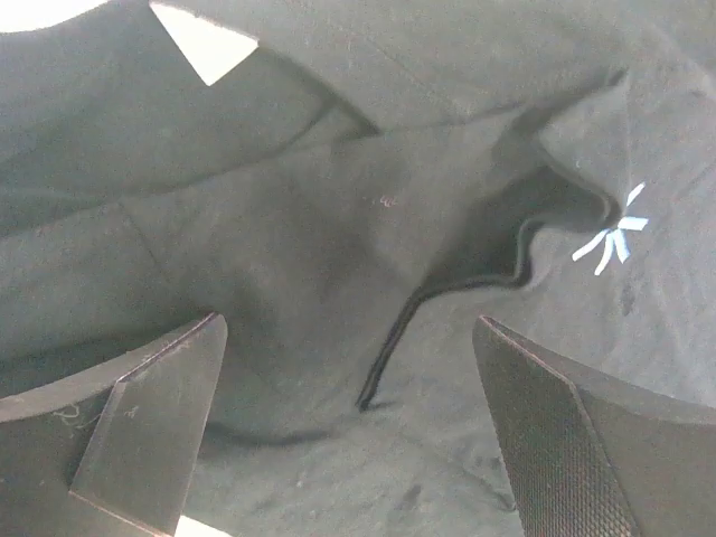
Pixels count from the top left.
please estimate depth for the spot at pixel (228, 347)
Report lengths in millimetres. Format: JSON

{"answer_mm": 161}

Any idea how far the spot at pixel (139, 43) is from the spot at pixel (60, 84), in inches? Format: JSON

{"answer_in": 1.0}

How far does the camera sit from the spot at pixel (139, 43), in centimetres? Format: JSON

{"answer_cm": 12.5}

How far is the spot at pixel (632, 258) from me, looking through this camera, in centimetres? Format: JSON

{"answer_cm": 23.7}

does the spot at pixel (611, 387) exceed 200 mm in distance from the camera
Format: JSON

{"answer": false}

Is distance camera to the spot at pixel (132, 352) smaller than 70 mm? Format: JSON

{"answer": false}

